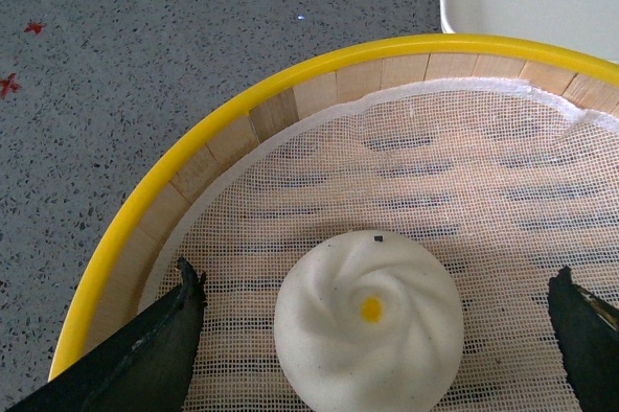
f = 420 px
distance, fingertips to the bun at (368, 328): 0.01 metres
